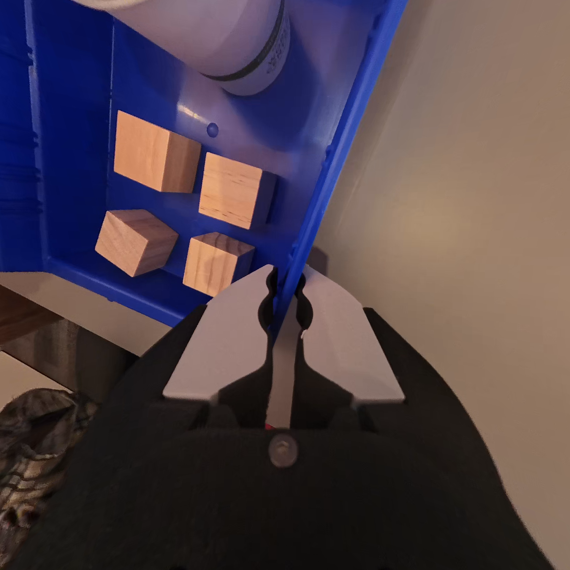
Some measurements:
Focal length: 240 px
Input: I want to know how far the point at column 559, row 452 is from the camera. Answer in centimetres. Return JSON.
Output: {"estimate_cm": 20.6}
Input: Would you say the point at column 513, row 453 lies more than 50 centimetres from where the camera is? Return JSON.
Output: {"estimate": false}
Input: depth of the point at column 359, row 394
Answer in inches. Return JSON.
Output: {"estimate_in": 2.5}
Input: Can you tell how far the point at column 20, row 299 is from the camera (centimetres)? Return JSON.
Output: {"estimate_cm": 49.2}
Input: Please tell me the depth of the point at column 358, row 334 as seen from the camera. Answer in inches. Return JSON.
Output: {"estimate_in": 3.3}
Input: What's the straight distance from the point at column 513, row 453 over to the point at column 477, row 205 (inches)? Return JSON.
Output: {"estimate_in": 8.9}
